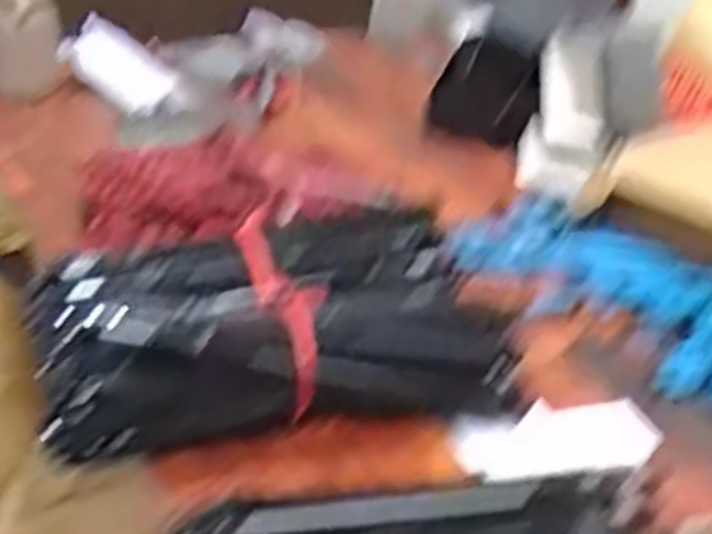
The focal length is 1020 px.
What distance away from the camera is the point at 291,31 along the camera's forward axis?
1.60 metres

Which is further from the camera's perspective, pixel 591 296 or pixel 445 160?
pixel 445 160

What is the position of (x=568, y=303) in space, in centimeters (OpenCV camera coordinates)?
(19.9, 3.4, 95.6)

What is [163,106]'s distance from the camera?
1271mm

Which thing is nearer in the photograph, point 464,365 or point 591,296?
point 464,365

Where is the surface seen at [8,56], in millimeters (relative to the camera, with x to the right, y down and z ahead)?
(-454, -275, 1309)

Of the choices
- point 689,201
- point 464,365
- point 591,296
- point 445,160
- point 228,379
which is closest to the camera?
point 228,379

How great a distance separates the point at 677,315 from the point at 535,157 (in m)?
0.35

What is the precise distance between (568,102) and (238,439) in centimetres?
67.4

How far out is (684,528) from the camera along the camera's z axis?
713 mm

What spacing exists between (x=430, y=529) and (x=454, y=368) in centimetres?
16.2

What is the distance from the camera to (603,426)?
808 millimetres

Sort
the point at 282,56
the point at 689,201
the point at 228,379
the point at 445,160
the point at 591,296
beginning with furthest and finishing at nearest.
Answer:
1. the point at 282,56
2. the point at 445,160
3. the point at 689,201
4. the point at 591,296
5. the point at 228,379

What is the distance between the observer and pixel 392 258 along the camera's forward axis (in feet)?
2.81

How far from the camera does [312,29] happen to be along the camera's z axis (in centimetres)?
161.3

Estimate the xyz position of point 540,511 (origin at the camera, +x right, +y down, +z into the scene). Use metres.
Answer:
(0.126, 0.167, 0.697)

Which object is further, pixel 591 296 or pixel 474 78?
pixel 474 78

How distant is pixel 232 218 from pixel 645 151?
0.44 meters

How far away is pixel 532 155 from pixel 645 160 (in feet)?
0.65

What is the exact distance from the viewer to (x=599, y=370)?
2.927ft

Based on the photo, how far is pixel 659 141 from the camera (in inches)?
43.21

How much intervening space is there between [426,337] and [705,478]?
227mm

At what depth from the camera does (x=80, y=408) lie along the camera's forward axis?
0.67 m
